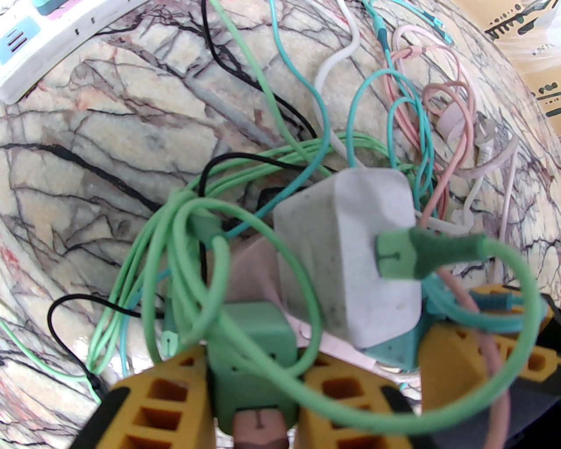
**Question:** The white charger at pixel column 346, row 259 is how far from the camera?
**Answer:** Roughly 78 millimetres.

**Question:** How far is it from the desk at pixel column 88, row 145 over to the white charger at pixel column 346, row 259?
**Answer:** Estimated: 147 millimetres.

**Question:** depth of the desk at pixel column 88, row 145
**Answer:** It's roughly 143 millimetres from the lens.

